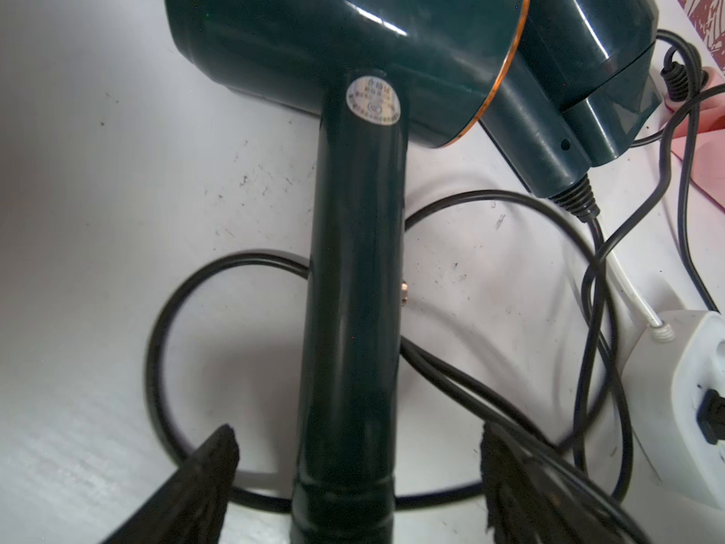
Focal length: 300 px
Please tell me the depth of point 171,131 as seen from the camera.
Roughly 4.7 in.
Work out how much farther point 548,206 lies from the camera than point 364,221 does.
Roughly 4.0 in.
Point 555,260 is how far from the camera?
Roughly 7.9 in.
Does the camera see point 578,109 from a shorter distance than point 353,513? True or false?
False.
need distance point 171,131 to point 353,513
Roughly 5.7 in.
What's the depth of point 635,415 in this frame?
Roughly 8.0 in.
